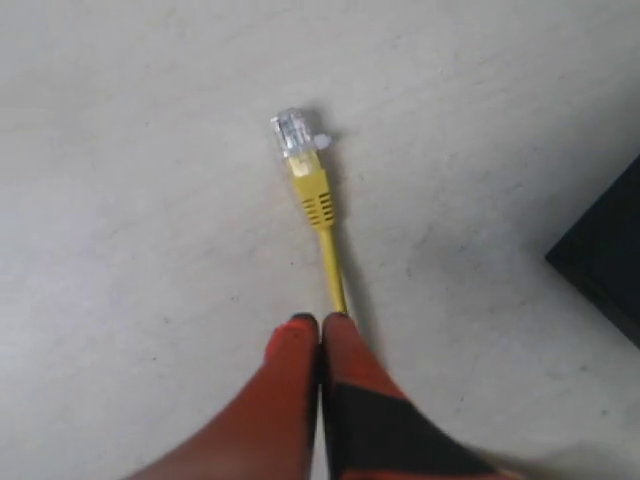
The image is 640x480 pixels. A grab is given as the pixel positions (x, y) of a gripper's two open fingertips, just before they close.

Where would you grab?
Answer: [[277, 226], [365, 190]]

